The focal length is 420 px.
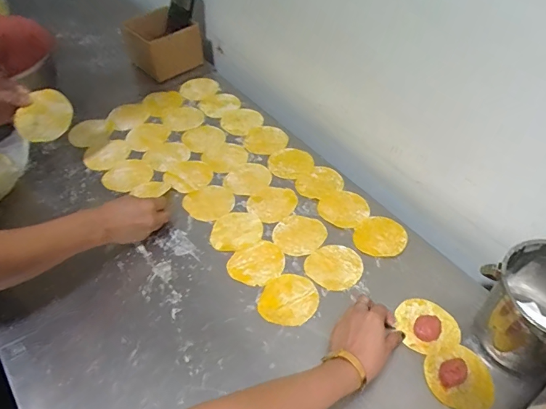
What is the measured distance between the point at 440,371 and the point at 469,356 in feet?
0.164

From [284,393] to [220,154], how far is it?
478 millimetres

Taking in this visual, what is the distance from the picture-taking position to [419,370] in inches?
21.26

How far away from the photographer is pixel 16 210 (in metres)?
0.723

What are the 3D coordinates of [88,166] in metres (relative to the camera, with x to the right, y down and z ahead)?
(-0.325, -0.068, 0.739)

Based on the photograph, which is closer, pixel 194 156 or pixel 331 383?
pixel 331 383

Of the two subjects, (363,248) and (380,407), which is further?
(363,248)

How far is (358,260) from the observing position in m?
0.642

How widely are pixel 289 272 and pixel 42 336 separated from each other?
353 millimetres

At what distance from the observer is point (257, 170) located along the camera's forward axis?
2.486ft

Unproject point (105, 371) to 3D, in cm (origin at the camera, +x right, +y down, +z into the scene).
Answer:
(-21.3, 21.3, 53.4)

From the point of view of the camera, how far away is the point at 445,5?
0.757 meters

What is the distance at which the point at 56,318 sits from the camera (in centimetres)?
58.9

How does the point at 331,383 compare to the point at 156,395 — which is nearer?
the point at 331,383

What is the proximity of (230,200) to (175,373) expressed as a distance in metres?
0.290

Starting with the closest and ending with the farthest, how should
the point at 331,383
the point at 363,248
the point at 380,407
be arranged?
the point at 331,383, the point at 380,407, the point at 363,248

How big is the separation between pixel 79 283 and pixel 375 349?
0.432 m

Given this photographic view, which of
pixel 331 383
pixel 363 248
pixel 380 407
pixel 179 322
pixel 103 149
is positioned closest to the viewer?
pixel 331 383

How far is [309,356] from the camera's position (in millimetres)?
548

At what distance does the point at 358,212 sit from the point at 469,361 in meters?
0.269

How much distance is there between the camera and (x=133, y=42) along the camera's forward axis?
0.831 m

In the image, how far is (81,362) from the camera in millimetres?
547

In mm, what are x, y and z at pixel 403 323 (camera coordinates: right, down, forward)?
(181, 164, 580)
